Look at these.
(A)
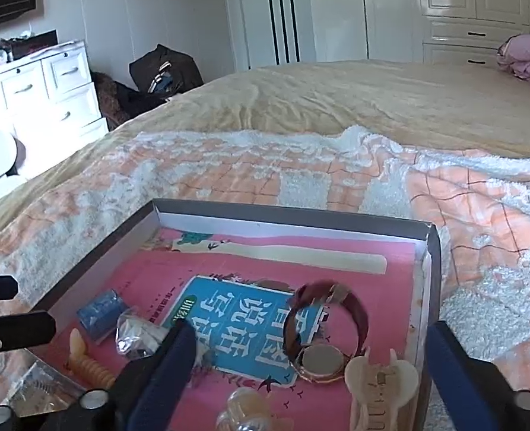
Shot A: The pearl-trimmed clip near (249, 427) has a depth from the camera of 6.3 inches.
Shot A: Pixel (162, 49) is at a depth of 89.8 inches.
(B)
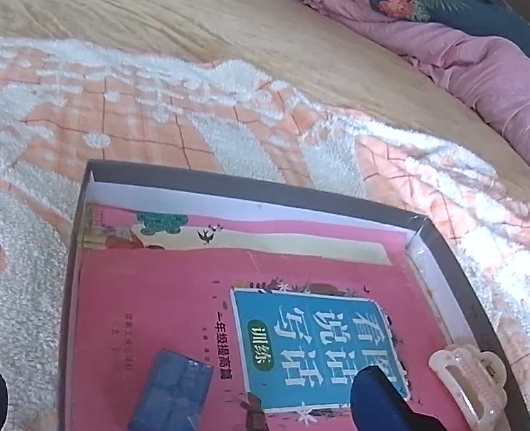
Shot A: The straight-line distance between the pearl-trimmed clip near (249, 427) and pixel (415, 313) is 6.2 inches.
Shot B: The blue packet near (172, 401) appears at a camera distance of 6.9 inches.
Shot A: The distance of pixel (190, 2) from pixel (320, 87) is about 88.8 inches.
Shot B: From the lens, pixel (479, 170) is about 27.1 inches away.
